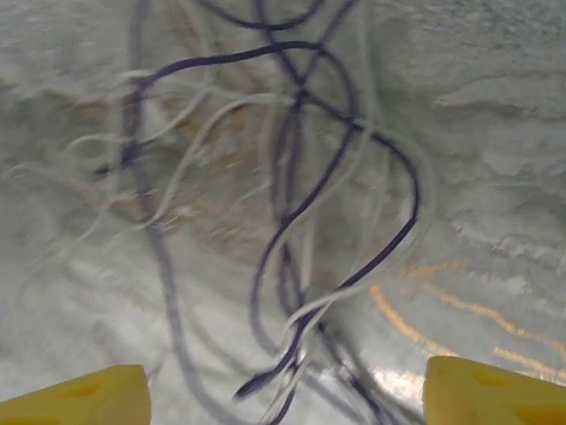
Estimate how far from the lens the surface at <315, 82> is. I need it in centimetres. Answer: 15.0 centimetres or so.
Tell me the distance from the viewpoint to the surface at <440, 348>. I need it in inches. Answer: The camera is 5.6 inches from the surface at <440, 348>.
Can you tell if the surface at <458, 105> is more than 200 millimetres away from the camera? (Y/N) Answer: N
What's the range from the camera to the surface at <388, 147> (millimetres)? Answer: Close to 142 millimetres.
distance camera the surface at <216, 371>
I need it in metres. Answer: The camera is 0.186 metres from the surface at <216, 371>.
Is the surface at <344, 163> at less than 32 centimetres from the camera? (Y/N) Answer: Y
